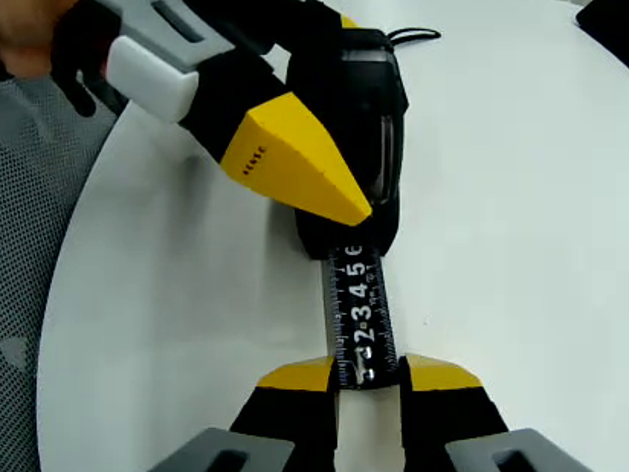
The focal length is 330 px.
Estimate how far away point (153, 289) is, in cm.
14.1
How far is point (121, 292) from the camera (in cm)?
13.9
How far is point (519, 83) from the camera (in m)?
0.237
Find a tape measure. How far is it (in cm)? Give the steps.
Pixel: (356, 303)
Endpoints: (328, 323), (388, 312)
Size in pixels = sqrt((388 - 328)^2 + (323 - 312)^2) = 61 px
True size: about 2.4 cm
Depth = focal length * true size / size in pixels = 330 * 2.4 / 61 = 13.0 cm
